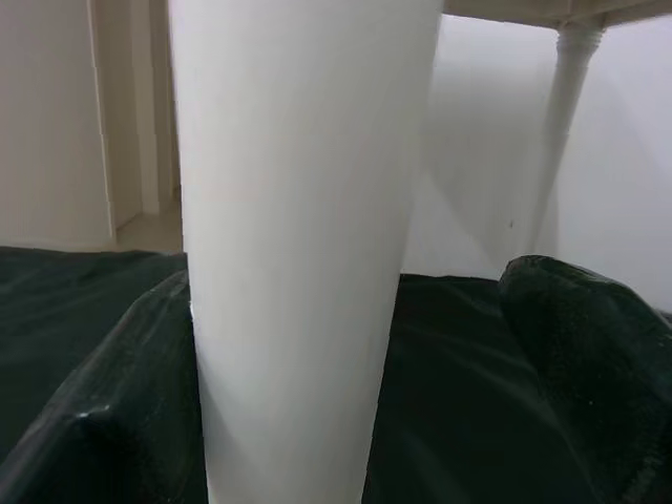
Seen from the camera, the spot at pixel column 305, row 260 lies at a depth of 60 mm.
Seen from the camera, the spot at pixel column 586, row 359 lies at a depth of 68 mm.
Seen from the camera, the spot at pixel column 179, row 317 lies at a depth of 68 mm.
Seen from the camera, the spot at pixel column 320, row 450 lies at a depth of 72 mm.
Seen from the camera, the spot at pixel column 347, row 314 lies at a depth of 64 mm.
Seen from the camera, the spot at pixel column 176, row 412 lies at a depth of 65 mm.
